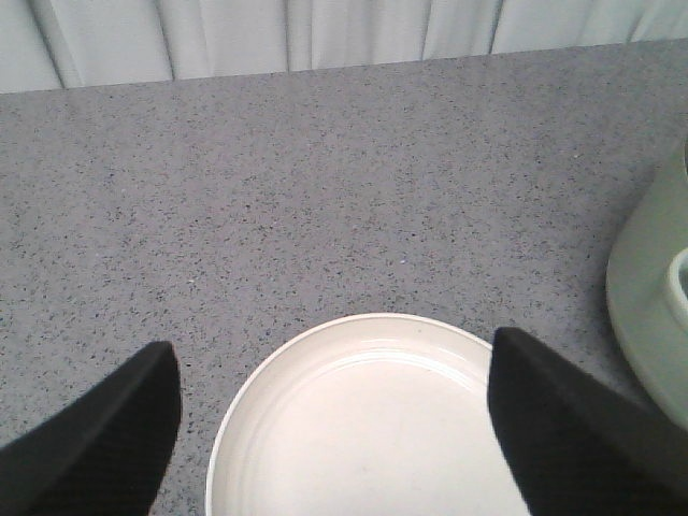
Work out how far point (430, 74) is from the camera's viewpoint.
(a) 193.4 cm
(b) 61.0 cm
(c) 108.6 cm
b
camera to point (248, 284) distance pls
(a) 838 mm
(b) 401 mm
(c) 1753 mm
b
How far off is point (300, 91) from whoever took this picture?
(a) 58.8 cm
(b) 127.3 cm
a
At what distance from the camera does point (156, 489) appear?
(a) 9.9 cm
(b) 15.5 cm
a
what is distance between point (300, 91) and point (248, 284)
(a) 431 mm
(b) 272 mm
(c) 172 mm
b
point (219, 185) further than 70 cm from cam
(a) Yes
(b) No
b
